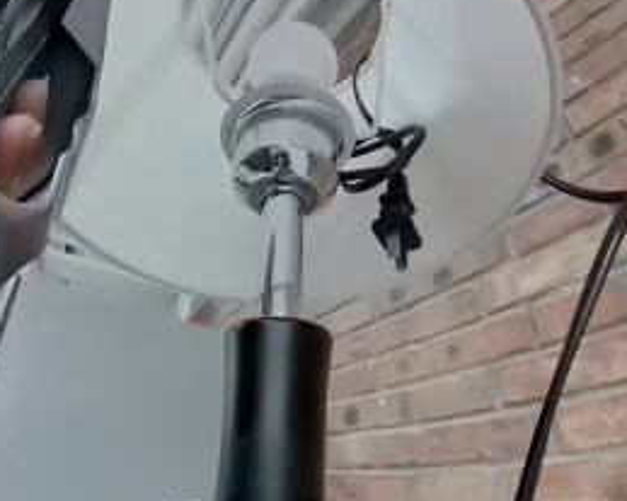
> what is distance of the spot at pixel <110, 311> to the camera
Roughly 59.2 centimetres
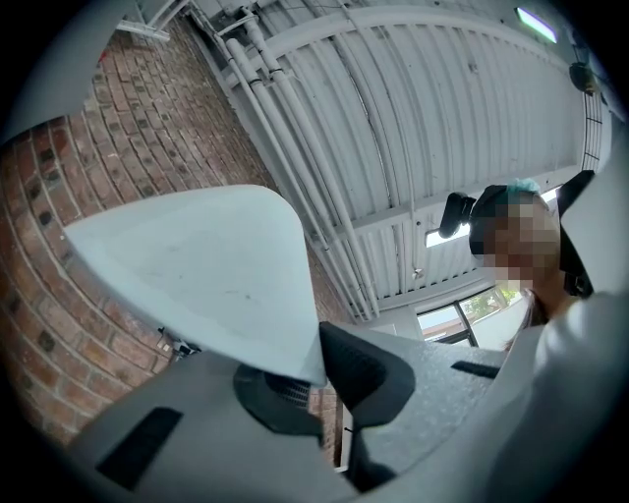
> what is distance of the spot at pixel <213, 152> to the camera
Roughly 59.1 centimetres
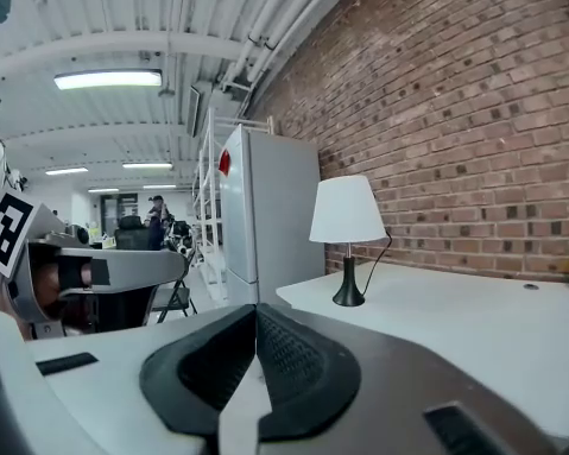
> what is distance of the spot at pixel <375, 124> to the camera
Roughly 85.4 centimetres
